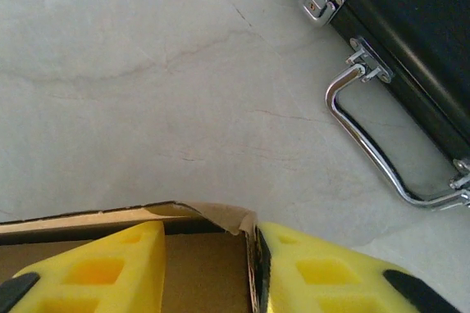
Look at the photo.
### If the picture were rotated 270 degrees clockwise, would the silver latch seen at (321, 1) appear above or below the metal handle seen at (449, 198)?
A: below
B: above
A: below

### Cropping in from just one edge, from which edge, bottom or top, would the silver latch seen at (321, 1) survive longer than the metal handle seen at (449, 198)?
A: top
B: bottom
B: bottom

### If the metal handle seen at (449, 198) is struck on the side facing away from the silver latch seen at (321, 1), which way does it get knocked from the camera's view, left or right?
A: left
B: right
A: left

